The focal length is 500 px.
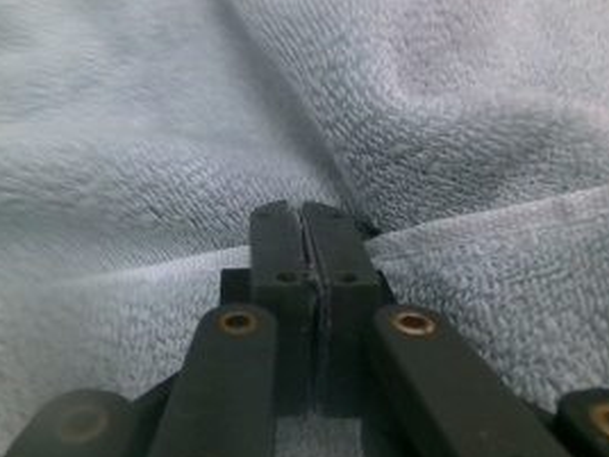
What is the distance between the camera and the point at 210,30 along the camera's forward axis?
16.2cm

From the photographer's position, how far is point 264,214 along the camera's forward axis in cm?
10.0

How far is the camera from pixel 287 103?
0.452 feet

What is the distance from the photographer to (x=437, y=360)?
6.4cm

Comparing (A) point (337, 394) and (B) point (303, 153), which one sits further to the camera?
(B) point (303, 153)

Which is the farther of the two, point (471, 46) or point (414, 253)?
point (471, 46)

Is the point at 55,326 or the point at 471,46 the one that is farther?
the point at 471,46

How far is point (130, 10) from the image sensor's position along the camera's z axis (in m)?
0.17

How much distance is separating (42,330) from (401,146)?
0.09 metres

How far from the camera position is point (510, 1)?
167 mm

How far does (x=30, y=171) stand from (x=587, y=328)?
0.13 m

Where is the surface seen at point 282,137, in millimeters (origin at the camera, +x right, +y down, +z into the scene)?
(-6, -25, 137)

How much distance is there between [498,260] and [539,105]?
0.145 feet

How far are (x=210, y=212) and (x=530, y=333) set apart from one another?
7.2cm

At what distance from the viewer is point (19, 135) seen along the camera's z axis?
0.13 meters

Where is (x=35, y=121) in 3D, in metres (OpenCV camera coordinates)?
(-0.081, -0.032, 0.140)

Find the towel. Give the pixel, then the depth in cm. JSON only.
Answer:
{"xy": [53, 169], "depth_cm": 11.7}

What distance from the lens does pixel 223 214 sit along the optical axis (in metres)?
0.12
